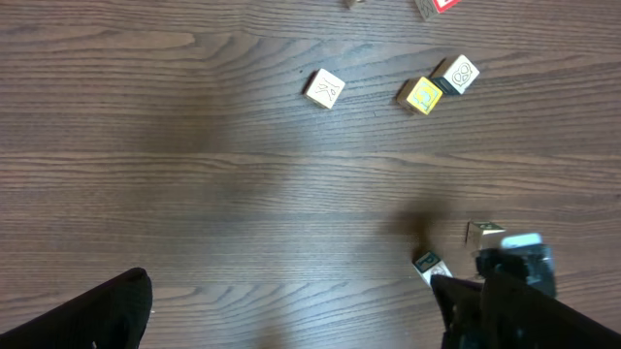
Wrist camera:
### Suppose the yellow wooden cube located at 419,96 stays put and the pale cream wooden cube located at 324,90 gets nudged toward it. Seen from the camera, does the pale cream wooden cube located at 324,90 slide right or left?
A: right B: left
A

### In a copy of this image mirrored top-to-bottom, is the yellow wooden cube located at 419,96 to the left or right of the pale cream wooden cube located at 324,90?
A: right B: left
A

